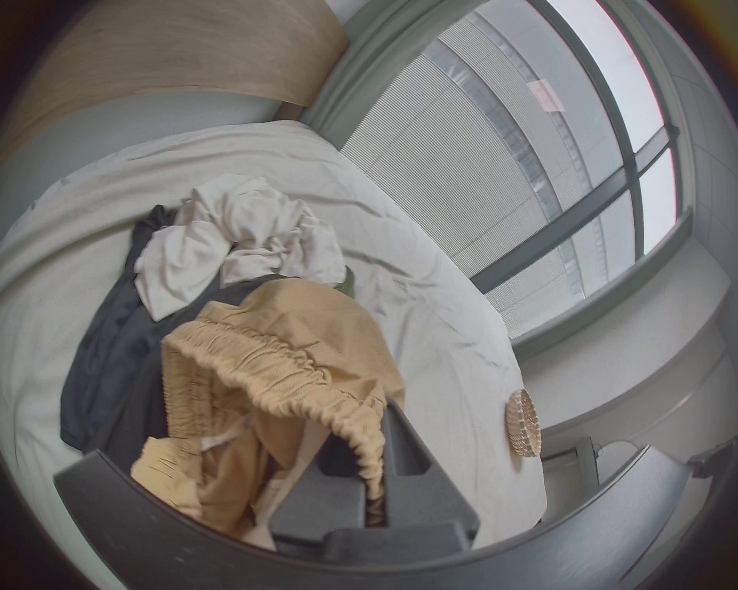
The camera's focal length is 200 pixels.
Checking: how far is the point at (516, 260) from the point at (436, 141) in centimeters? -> 97.8 cm
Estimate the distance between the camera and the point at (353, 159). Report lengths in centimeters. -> 101.4 cm
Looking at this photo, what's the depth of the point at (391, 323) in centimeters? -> 42.1 cm
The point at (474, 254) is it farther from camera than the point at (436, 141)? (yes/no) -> yes
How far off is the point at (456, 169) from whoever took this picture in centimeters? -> 98.8 cm
